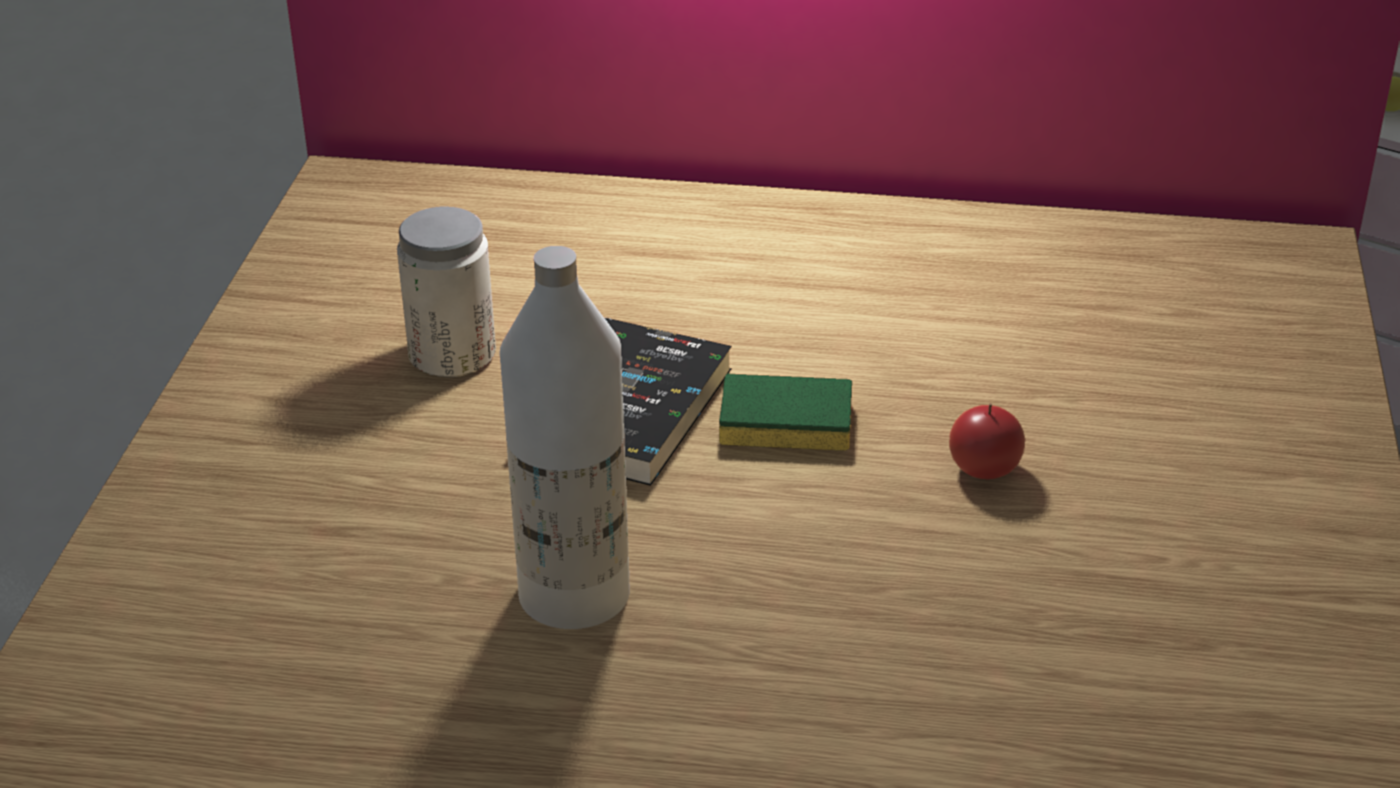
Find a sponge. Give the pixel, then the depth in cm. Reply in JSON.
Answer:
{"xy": [786, 412], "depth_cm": 178.1}

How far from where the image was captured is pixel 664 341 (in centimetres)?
187.2

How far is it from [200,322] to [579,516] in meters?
1.99

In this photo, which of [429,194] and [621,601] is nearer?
[621,601]

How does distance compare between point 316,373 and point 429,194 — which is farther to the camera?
point 429,194

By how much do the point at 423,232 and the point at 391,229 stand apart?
0.28 metres

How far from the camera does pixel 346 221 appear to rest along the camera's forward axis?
2.10 meters

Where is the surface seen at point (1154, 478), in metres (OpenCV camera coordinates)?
(0.384, 0.071, 1.745)

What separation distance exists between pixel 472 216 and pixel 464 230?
0.02m

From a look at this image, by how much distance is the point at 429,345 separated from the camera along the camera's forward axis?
184.9cm

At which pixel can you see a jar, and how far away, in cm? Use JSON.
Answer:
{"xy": [446, 291], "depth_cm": 181.3}

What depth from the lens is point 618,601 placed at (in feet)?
5.27

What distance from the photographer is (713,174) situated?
2.17 meters

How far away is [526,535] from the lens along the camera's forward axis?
1.56 meters

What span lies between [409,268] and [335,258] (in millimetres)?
255

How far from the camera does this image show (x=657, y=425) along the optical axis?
176.8 cm

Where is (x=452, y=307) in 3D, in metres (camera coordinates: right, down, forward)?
(-0.218, -0.076, 1.824)

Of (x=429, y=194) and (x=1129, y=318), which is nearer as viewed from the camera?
(x=1129, y=318)

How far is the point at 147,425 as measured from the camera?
1818mm
